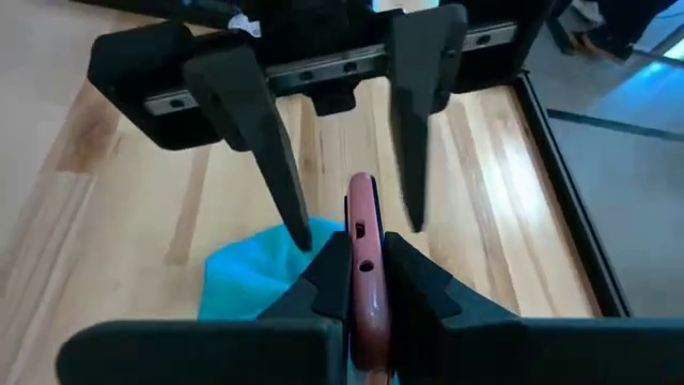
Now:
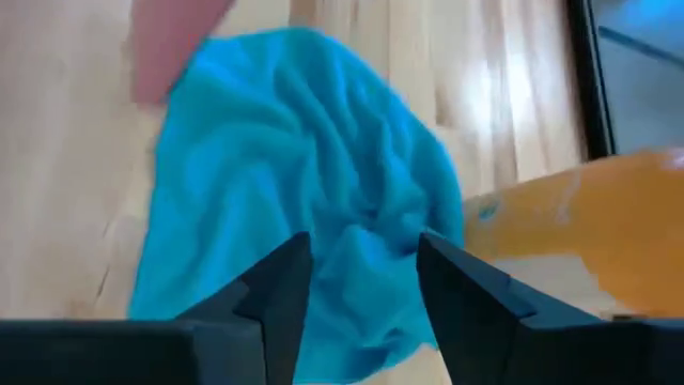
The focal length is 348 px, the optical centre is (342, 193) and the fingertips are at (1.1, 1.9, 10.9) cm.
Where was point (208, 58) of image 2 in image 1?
[225, 259]
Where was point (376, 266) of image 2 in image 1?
out of view
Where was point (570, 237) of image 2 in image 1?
out of view
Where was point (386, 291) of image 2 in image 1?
out of view
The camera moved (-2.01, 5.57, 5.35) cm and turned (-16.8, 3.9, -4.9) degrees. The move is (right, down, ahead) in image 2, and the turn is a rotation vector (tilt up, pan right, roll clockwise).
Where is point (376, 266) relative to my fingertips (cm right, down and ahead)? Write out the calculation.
Match in image 1: out of view, so can't triangulate
Estimated depth ≈ 21.1 cm
Right of the camera = (x - centre x) × depth / focal length = (376 - 342) × 21.1 / 348 = 2.1 cm
Down from the camera = (y - centre y) × depth / focal length = (266 - 193) × 21.1 / 348 = 4.4 cm
From the fingertips = (right, down, depth) - fingertips = (2.1, 4.4, 21.1) - (1.1, 1.9, 10.9) = (1.0, 2.5, 10.2) cm
Would the fingertips close on that exact spot? no
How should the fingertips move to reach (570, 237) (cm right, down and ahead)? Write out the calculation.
Match in image 1: out of view, so can't triangulate
Estimated depth ≈ 18.2 cm
Right of the camera = (x - centre x) × depth / focal length = (570 - 342) × 18.2 / 348 = 11.9 cm
Down from the camera = (y - centre y) × depth / focal length = (237 - 193) × 18.2 / 348 = 2.3 cm
From the fingertips = (right, down, depth) - fingertips = (11.9, 2.3, 18.2) - (1.1, 1.9, 10.9) = (10.8, 0.4, 7.3) cm
Would the fingertips close on that exact spot? no
